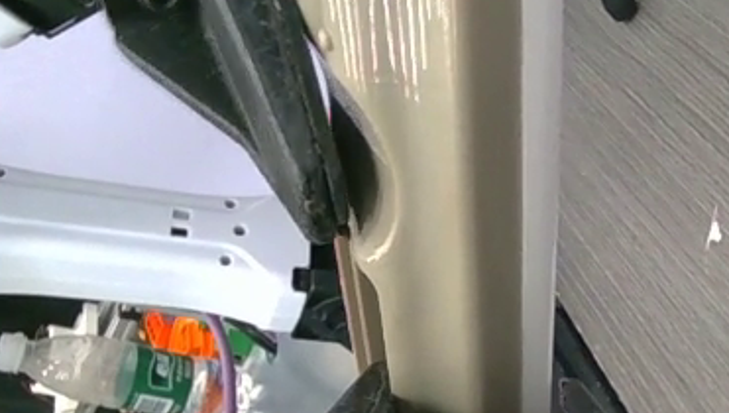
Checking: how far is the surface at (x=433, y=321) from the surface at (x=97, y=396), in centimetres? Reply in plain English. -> Taking depth into account, the surface at (x=433, y=321) and the surface at (x=97, y=396) are 76.9 cm apart.
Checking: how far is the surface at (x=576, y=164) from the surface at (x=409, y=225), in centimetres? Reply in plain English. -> Taking depth into account, the surface at (x=576, y=164) and the surface at (x=409, y=225) are 44.5 cm apart.
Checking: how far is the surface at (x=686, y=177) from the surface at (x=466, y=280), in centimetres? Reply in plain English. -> Taking depth into account, the surface at (x=686, y=177) and the surface at (x=466, y=280) are 37.9 cm apart.
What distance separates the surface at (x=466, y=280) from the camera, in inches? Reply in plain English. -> The surface at (x=466, y=280) is at a depth of 4.0 in.
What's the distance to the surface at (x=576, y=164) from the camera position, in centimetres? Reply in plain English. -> In camera coordinates, the surface at (x=576, y=164) has a depth of 52.9 cm.
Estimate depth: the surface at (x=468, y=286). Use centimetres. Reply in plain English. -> Seen from the camera, the surface at (x=468, y=286) lies at a depth of 10.1 cm.
